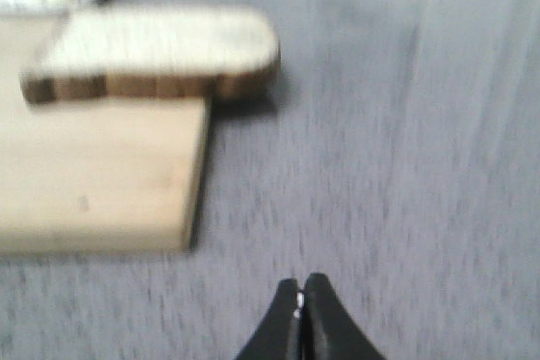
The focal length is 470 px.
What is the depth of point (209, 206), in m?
0.225
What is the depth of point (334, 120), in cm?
29.8
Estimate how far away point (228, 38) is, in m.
0.306
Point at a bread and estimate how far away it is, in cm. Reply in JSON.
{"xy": [160, 52], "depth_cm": 28.4}
